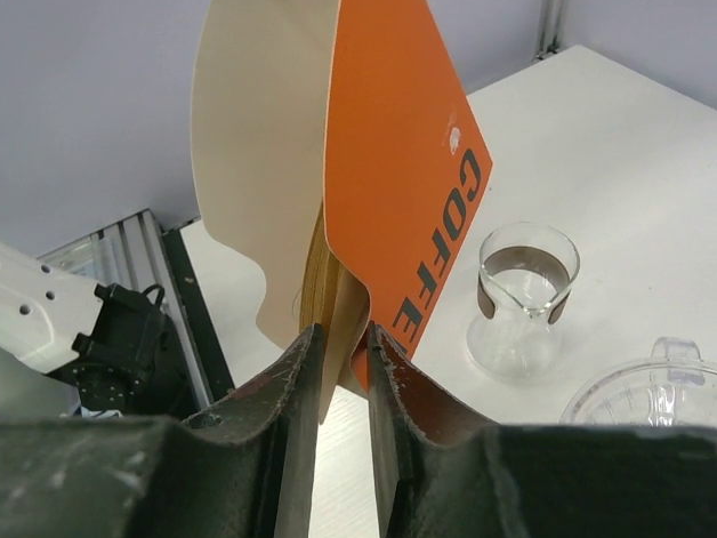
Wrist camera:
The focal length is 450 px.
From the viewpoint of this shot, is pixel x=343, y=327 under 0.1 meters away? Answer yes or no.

No.

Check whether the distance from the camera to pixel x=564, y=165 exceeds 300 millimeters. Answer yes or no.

Yes.

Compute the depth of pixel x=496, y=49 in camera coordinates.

I'd estimate 76.2 centimeters.

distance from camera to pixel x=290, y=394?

8.7 centimeters from the camera.

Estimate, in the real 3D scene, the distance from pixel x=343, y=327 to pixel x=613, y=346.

Looks like 37.1 centimeters.

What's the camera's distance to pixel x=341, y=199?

Roughly 12.7 centimeters from the viewpoint.

